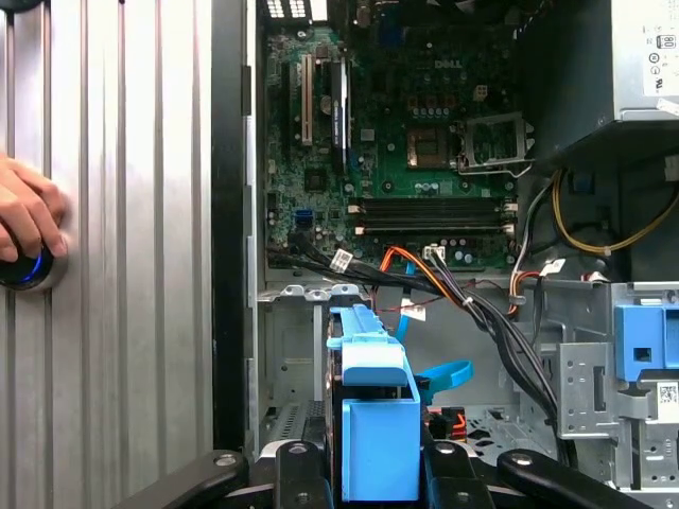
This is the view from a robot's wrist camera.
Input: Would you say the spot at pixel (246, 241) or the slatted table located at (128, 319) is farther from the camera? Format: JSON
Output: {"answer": "slatted table located at (128, 319)"}
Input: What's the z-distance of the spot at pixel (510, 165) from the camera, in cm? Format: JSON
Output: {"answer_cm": 39.4}
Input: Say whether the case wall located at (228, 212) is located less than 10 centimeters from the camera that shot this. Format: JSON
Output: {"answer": false}
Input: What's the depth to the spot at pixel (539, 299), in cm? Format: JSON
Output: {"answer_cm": 34.4}
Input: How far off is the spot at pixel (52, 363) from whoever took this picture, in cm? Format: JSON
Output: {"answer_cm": 43.9}
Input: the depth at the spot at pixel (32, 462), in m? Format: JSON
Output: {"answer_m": 0.437}
